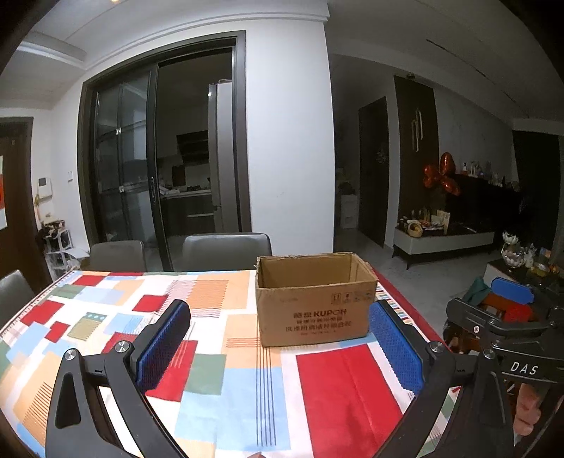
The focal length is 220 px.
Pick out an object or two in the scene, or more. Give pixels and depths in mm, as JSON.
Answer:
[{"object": "patchwork tablecloth", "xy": [317, 395], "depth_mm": 298}]

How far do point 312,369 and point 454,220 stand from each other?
10.032 feet

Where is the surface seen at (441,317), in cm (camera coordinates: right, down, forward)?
(132.1, 64.0, 132.1)

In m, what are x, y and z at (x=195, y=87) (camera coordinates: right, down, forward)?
(-1.298, -2.353, 2.558)

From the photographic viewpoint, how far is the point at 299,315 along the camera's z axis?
1.264 ft

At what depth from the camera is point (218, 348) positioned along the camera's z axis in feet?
1.35

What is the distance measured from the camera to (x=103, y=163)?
4.353 feet

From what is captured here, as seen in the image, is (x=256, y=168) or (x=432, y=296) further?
(x=432, y=296)

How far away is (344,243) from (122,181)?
2.79m

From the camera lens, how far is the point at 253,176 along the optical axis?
4.576ft

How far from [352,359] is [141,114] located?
1.95 meters

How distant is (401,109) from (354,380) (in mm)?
2705

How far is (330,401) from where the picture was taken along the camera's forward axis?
282mm

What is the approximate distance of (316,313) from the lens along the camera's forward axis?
1.266 feet

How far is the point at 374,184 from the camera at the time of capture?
2.88 meters

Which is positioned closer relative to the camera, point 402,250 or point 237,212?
point 237,212

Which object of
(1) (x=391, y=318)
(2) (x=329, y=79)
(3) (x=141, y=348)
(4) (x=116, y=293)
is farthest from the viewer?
(2) (x=329, y=79)

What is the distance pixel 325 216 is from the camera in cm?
152.0
